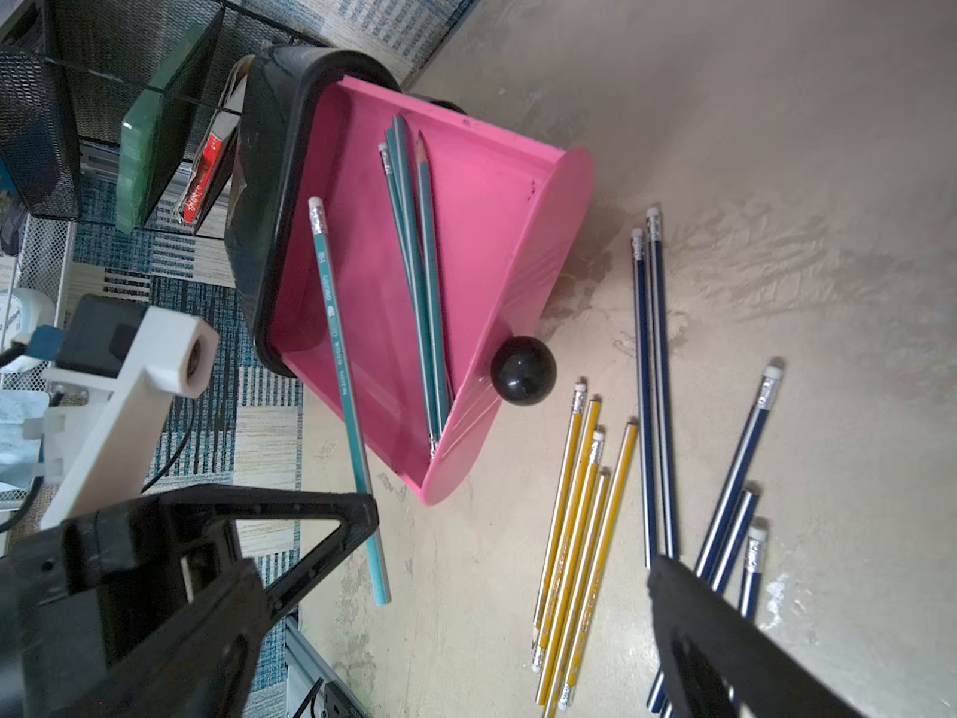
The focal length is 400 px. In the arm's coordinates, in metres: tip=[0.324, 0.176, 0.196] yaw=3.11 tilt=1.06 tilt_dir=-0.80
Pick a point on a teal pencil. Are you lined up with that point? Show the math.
Teal pencil: at (420, 148)
Spot straight below the gripper: (739, 511)
Offset right in the picture ≈ -0.095 m
Offset up in the picture ≈ 0.186 m
Picture right, in the arm's axes = (cos(yaw), sin(yaw)) = (cos(3.11), sin(3.11)) = (-1.000, 0.032)
Picture up, in the arm's axes = (-sin(yaw), cos(yaw)) = (-0.032, -1.000)
Move = offset right · picture right + offset up · picture up = -0.095 · (-1.000, 0.032) + 0.186 · (-0.032, -1.000) = (0.089, -0.189) m
Goal = tip + move = (0.324, 0.176) + (0.089, -0.189) = (0.413, -0.013) m
Length of the move = √(0.089² + (-0.189)²) = 0.209 m
Lined up (within 0.02 m)? 0.209 ≥ 0.02, so no
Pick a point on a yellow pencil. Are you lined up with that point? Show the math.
Yellow pencil: at (579, 387)
Spot straight below the gripper: (739, 511)
Offset right in the picture ≈ -0.086 m
Offset up in the picture ≈ 0.066 m
Picture right, in the arm's axes = (cos(yaw), sin(yaw)) = (cos(3.11), sin(3.11)) = (-1.000, 0.032)
Picture up, in the arm's axes = (-sin(yaw), cos(yaw)) = (-0.032, -1.000)
Move = offset right · picture right + offset up · picture up = -0.086 · (-1.000, 0.032) + 0.066 · (-0.032, -1.000) = (0.084, -0.069) m
Goal = tip + move = (0.324, 0.176) + (0.084, -0.069) = (0.408, 0.107) m
Length of the move = √(0.084² + (-0.069)²) = 0.109 m
Lined up (within 0.02 m)? 0.109 ≥ 0.02, so no
